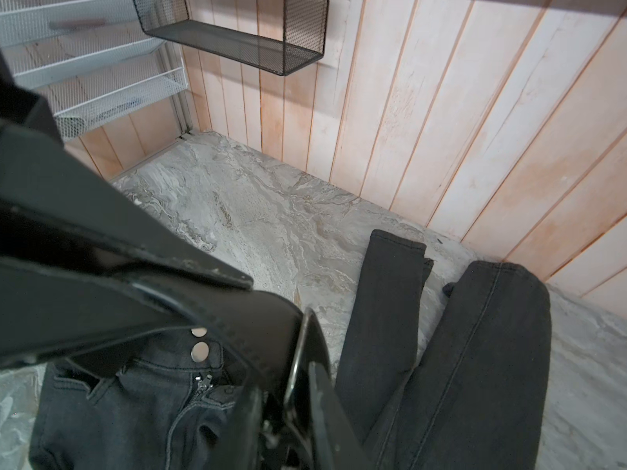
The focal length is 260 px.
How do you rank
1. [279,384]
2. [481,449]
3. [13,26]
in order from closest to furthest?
[279,384] → [481,449] → [13,26]

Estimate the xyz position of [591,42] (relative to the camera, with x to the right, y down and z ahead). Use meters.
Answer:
(0.308, -0.200, 0.324)

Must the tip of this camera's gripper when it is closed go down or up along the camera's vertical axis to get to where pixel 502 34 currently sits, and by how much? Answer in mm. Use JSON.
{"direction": "up", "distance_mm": 286}

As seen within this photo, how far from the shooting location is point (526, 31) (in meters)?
0.343

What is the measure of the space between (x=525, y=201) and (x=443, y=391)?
11.83 inches

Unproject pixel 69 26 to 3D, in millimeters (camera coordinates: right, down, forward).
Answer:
(-469, -376, 455)

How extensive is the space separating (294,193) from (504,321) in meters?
0.427

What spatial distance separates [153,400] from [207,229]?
0.293m

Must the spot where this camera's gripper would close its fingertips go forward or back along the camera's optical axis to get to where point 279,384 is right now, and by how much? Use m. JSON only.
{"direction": "back", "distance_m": 0.017}

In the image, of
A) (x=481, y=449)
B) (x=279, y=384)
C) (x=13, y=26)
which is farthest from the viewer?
(x=13, y=26)

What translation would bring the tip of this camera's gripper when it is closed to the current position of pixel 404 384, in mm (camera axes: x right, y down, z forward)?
(124, 130, 259)

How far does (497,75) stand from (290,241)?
38.6cm

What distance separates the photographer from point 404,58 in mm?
418

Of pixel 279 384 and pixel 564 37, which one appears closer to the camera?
pixel 279 384

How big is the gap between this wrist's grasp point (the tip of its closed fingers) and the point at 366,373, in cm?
30.5

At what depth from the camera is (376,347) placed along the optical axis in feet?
1.259

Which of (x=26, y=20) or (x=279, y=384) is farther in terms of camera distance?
(x=26, y=20)

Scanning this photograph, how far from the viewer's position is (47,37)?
17.12 inches

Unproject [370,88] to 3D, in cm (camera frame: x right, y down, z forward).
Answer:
(9.7, -24.0, 46.8)

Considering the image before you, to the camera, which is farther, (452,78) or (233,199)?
(233,199)

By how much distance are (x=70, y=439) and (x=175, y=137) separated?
71.0cm

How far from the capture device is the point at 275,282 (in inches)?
17.78

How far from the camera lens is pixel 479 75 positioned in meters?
0.387

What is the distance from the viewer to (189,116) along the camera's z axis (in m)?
0.763

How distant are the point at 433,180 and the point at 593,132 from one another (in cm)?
19.3

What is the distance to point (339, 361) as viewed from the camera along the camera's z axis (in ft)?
1.240

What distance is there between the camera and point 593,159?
37.6 centimetres
